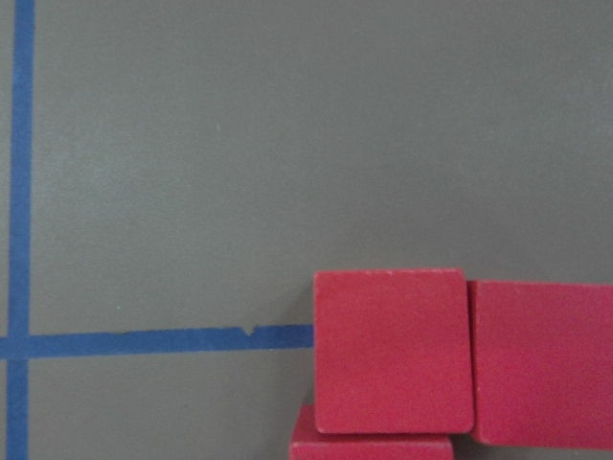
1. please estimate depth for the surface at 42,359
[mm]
approx. 202 mm
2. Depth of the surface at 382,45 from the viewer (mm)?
approx. 211 mm
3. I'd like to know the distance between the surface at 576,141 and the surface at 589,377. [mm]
approx. 109 mm
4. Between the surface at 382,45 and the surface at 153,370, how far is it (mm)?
approx. 184 mm
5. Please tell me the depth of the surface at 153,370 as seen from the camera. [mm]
approx. 200 mm
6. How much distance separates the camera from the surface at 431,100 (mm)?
approx. 207 mm
